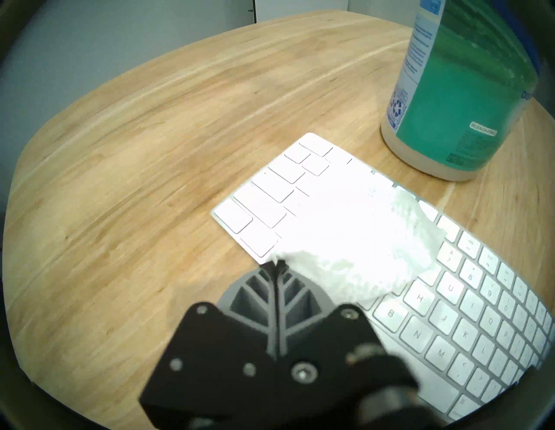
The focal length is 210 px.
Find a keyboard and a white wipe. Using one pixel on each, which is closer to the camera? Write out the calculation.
Keyboard: pixel (469, 326), depth ≈ 9.8 cm
White wipe: pixel (365, 239), depth ≈ 12.9 cm
Comparison: 9.8 < 12.9
Closer: keyboard
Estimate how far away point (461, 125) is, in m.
0.12
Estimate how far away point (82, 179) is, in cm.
18.2
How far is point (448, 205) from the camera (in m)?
0.15
